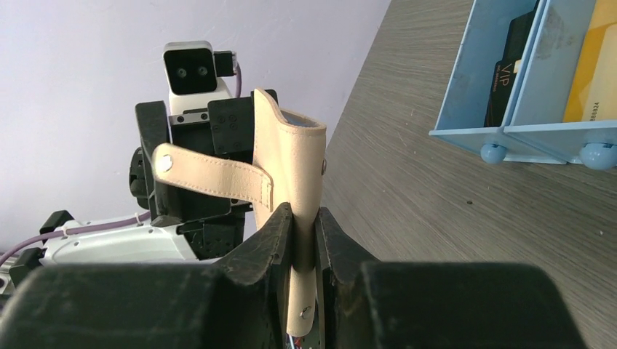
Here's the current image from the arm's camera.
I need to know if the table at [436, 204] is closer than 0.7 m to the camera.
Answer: yes
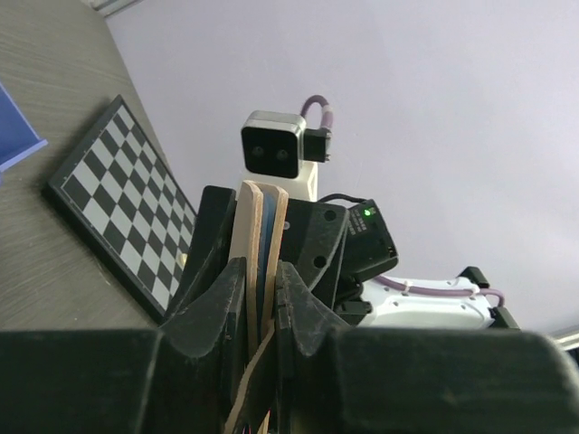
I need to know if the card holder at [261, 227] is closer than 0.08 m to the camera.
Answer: no
